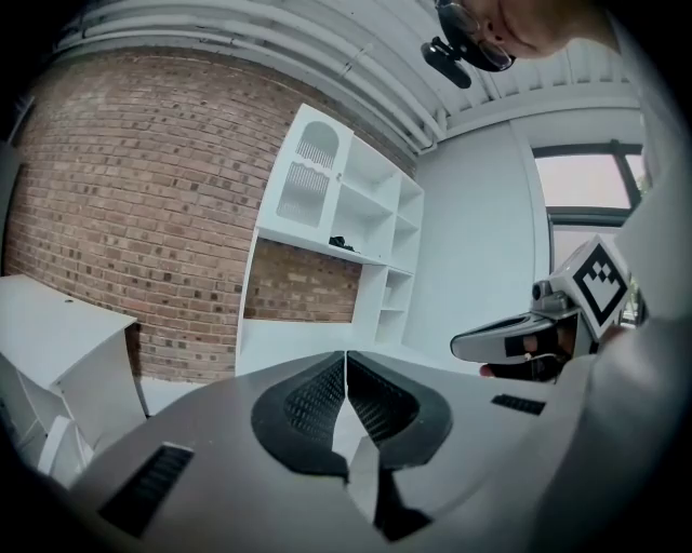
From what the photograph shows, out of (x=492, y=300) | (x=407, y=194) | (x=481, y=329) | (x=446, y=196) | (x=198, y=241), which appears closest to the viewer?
(x=481, y=329)

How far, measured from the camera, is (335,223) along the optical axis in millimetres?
990

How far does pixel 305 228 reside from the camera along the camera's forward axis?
2.098ft

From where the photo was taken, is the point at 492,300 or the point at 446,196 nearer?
the point at 492,300

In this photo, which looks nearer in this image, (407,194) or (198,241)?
(198,241)

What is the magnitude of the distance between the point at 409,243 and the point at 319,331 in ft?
2.86

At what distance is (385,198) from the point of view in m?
1.03

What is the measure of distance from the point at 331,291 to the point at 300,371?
3.404ft

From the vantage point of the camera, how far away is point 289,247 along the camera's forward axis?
0.92m

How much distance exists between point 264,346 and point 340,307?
61.0cm

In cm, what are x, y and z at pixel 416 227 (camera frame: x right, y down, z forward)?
(50.9, -32.7, 108.0)

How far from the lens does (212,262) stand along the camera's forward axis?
27.77 inches

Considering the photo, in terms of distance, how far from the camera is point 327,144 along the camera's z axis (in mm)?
656

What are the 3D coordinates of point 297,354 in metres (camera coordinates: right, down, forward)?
(-0.208, 0.362, 0.664)

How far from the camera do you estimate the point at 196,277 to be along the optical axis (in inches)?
26.05

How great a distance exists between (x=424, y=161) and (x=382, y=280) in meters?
1.58

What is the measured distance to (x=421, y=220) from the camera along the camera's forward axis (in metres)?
1.12
